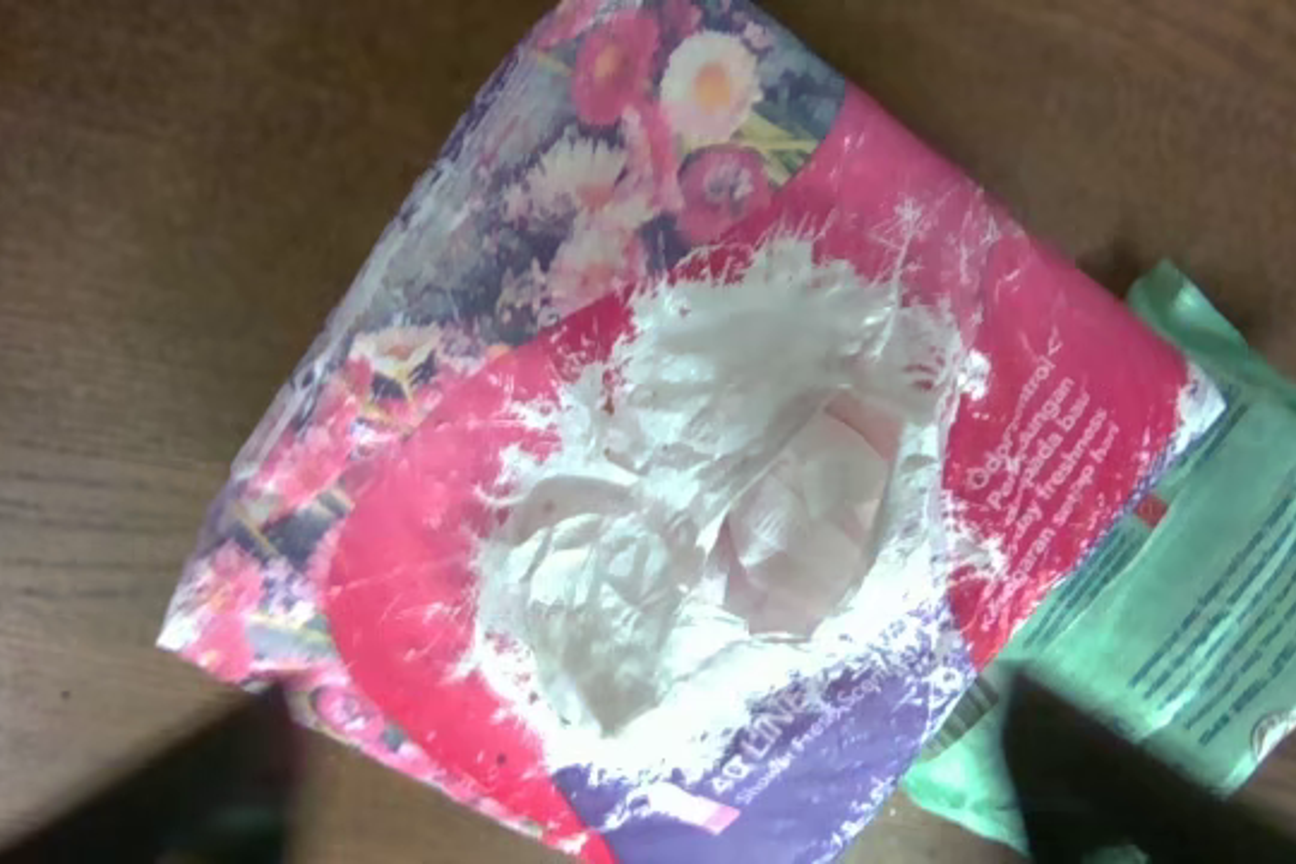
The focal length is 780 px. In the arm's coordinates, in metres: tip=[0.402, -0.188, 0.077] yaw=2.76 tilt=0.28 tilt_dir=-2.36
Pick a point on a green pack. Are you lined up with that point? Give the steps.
Green pack: at (1246, 589)
Where the gripper would land: (632, 626)
Gap right in the picture ≈ 0.126 m
Gap up in the picture ≈ -0.009 m (measured in the arm's xy plane; from this camera angle, the point appears above the landing spot)
Picture right, in the arm's axes = (cos(yaw), sin(yaw)) = (cos(2.76), sin(2.76)) = (-0.928, 0.372)
Picture up, in the arm's axes = (-sin(yaw), cos(yaw)) = (-0.372, -0.928)
Move = gap right · picture right + gap up · picture up = 0.126 · (-0.928, 0.372) + (-0.009) · (-0.372, -0.928) = (-0.114, 0.055) m
New position = tip + move = (0.402, -0.188) + (-0.114, 0.055) = (0.288, -0.133) m
Distance to move = √((-0.114)² + 0.055²) = 0.127 m
Lined up (within 0.02 m)? 0.127 ≥ 0.02, so no
